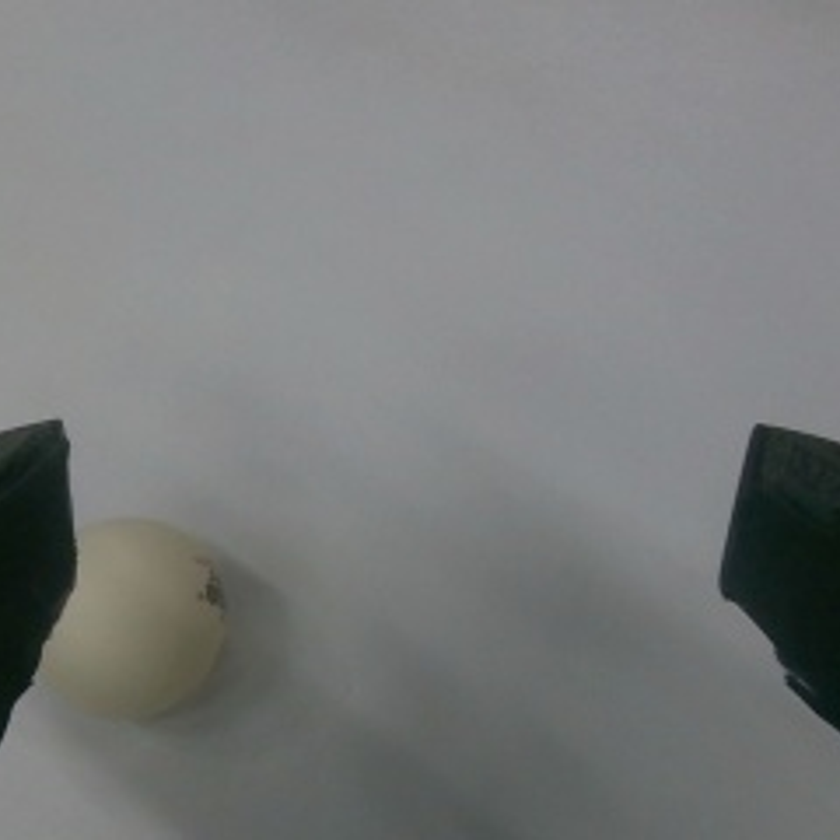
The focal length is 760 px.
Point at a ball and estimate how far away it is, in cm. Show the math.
Pixel: (141, 610)
Edge pixels: (116, 717), (173, 529)
Size in pixels = sqrt((173 - 116)^2 + (717 - 529)^2) = 196 px
Physical size: about 3.8 cm
Distance from the camera = focal length * physical size / size in pixels = 760 * 3.8 / 196 = 14.7 cm
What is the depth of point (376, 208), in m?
0.252
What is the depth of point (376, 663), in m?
0.175
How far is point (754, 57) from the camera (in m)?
0.300
